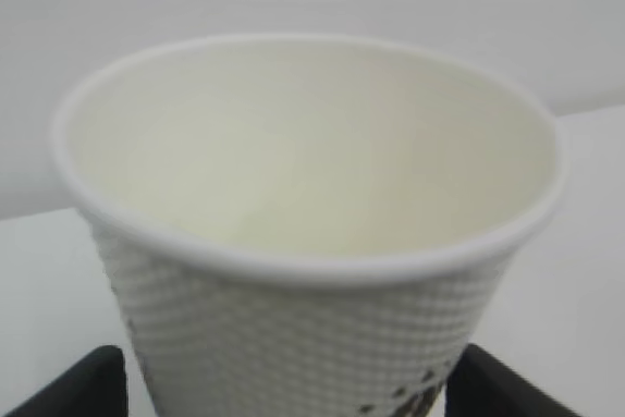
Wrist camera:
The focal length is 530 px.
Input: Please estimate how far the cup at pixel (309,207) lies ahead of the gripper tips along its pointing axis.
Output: 4.4 cm
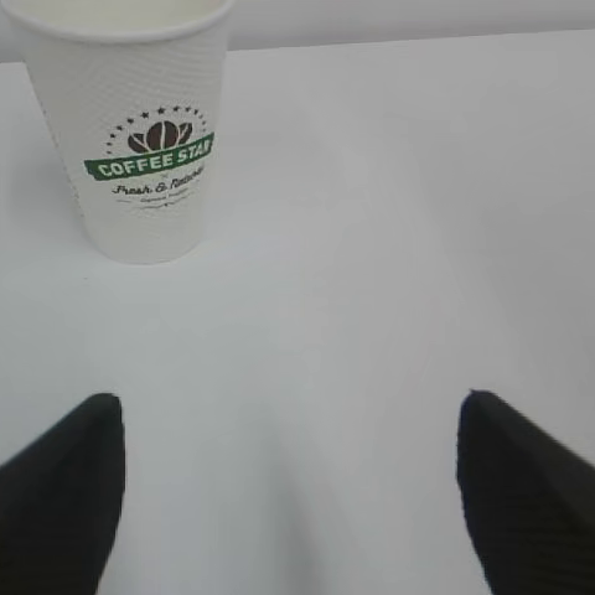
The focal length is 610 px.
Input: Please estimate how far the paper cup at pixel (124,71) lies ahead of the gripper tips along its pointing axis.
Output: 12.7 cm
